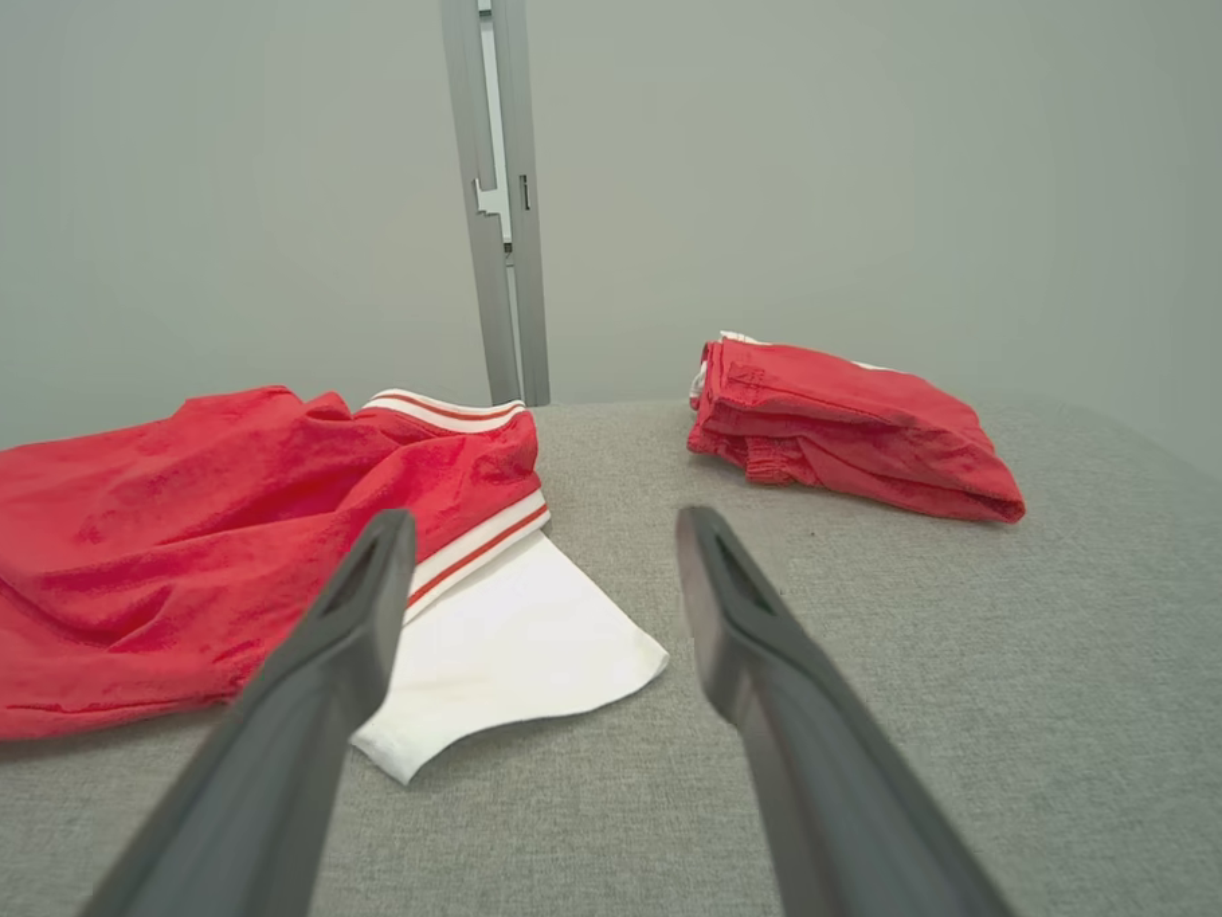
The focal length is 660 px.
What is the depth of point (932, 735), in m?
0.23
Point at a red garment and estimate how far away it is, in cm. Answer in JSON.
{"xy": [818, 420], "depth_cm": 34.0}
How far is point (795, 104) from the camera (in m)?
0.65
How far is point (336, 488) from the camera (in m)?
0.32
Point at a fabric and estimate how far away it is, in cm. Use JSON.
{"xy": [525, 649], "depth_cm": 26.7}
